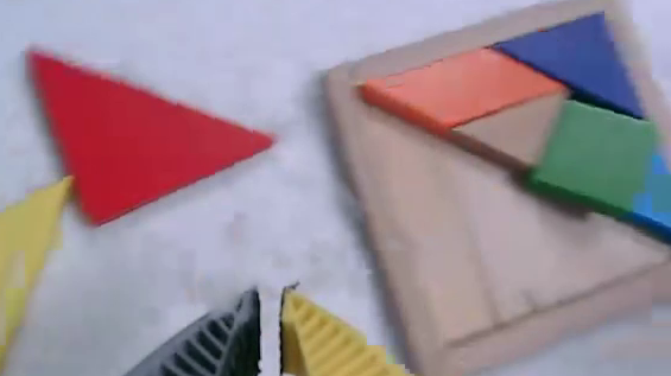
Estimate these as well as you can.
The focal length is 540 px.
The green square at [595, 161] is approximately 1.5 inches in width.
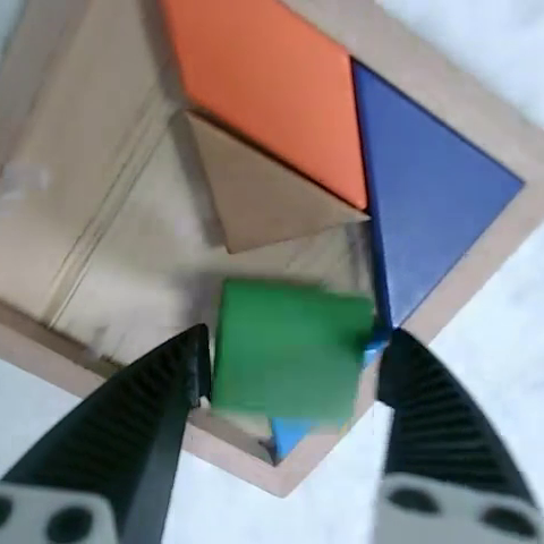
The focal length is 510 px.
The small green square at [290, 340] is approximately 1.5 inches in width.
